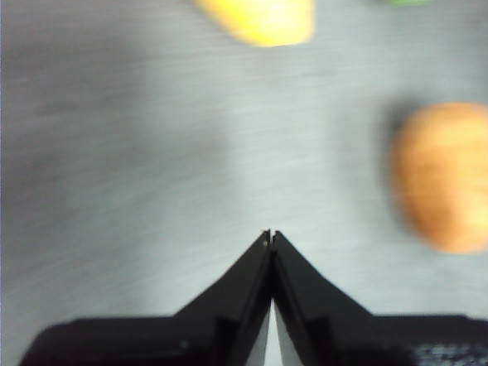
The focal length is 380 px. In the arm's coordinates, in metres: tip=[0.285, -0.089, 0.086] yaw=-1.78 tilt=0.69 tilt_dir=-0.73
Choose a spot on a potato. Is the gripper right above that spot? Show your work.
Potato: pixel (460, 175)
Going straight down, the gripper lands at: (218, 247)
Gap right in the image: about 0.125 m
Gap up in the image: about 0.039 m
Image right, in the arm's axes = (cos(yaw), sin(yaw)) = (cos(-1.78), sin(-1.78)) = (-0.208, -0.978)
Image up, in the arm's axes = (-sin(yaw), cos(yaw)) = (0.978, -0.208)
Move = gap right * image right + gap up * image up = 0.125 * (-0.208, -0.978) + 0.039 * (0.978, -0.208) = (0.012, -0.130) m
New position = tip + move = (0.285, -0.089) + (0.012, -0.130) = (0.297, -0.219) m
Distance to move = sqrt(0.012^2 + (-0.130)^2) = 0.131 m
Lined up (within 0.02 m)? 0.131 >= 0.02, so no
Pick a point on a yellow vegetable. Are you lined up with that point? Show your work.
Yellow vegetable: pixel (248, 2)
Going straight down, the gripper lands at: (218, 247)
Gap right in the image: about 0.003 m
Gap up in the image: about 0.122 m
Image right, in the arm's axes = (cos(yaw), sin(yaw)) = (cos(-1.78), sin(-1.78)) = (-0.208, -0.978)
Image up, in the arm's axes = (-sin(yaw), cos(yaw)) = (0.978, -0.208)
Move = gap right * image right + gap up * image up = 0.003 * (-0.208, -0.978) + 0.122 * (0.978, -0.208) = (0.119, -0.028) m
New position = tip + move = (0.285, -0.089) + (0.119, -0.028) = (0.404, -0.117) m
Distance to move = sqrt(0.119^2 + (-0.028)^2) = 0.122 m
Lined up (within 0.02 m)? 0.122 >= 0.02, so no
